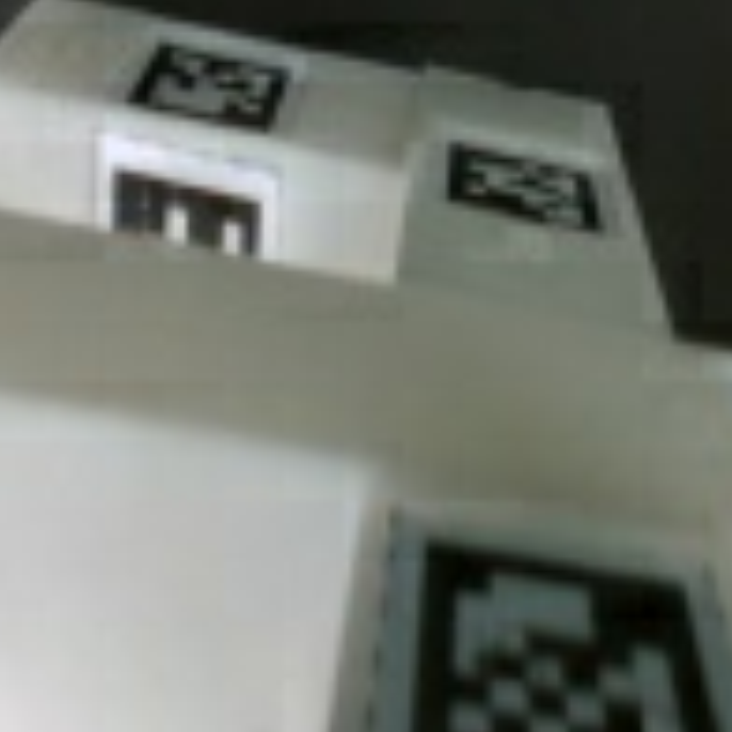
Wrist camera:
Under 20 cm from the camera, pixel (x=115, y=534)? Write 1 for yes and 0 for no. 1
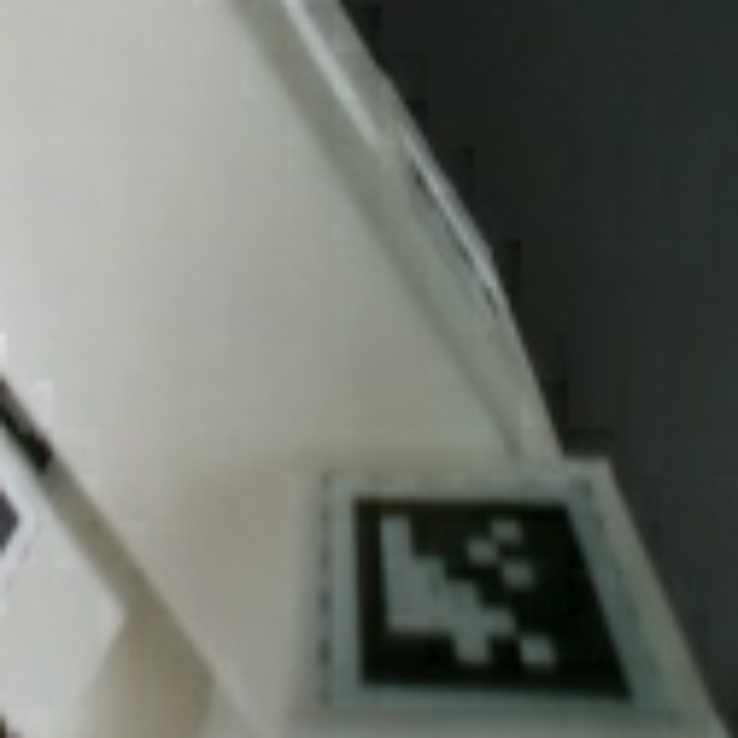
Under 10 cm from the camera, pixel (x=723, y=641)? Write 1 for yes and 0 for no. 0
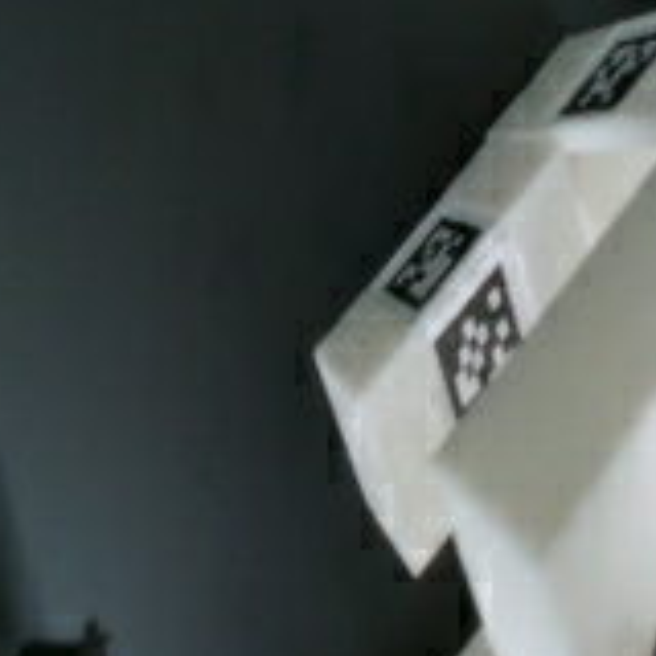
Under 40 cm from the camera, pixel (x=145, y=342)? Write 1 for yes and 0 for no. 1
